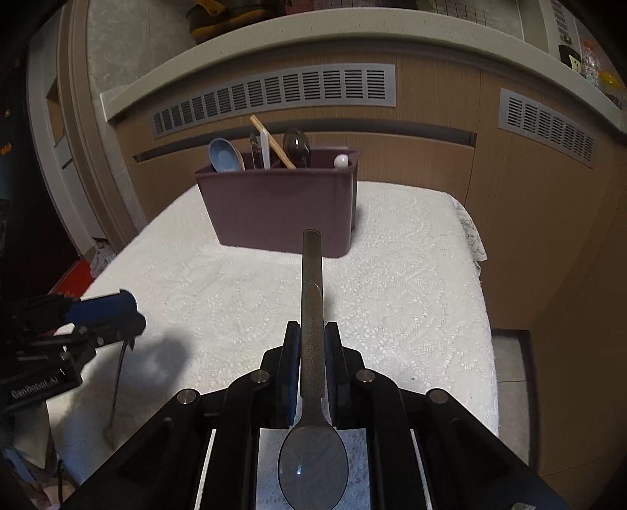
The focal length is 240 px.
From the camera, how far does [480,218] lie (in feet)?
1.319

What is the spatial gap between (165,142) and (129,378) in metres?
0.577

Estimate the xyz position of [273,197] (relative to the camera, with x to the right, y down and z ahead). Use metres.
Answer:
(-0.039, -0.070, 0.240)

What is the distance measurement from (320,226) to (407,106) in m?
0.284

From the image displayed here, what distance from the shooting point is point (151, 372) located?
176mm

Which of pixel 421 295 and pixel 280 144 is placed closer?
pixel 421 295

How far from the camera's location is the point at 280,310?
8.84 inches

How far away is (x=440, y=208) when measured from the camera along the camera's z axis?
0.343m

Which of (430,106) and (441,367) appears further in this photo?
(430,106)

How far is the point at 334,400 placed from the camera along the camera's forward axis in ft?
0.245

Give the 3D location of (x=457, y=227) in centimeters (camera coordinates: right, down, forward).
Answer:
(21.0, -5.6, 29.9)

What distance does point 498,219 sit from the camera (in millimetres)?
386

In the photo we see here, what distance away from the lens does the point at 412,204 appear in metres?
0.355

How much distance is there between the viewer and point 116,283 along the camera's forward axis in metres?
0.276

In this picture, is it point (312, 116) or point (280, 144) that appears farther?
point (280, 144)

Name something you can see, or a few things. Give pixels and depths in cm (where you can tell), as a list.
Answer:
- metal spoon [312, 283]: 14.4 cm
- white lace cloth [392, 294]
- blue spoon [223, 155]: 27.6 cm
- purple-brown organizer box [278, 208]: 24.7 cm

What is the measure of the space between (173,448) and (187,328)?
0.192 m

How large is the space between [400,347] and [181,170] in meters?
0.636
